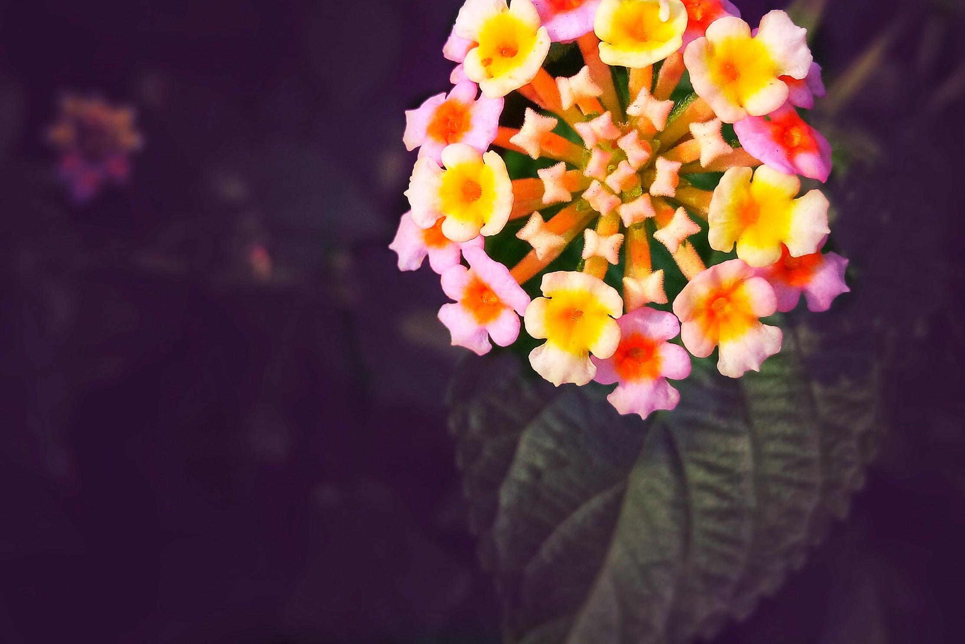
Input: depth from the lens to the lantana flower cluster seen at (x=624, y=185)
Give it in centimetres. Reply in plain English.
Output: Looks like 10.8 centimeters.
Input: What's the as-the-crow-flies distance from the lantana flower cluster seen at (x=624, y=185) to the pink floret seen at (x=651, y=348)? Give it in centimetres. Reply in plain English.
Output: The distance is about 1.3 centimeters.
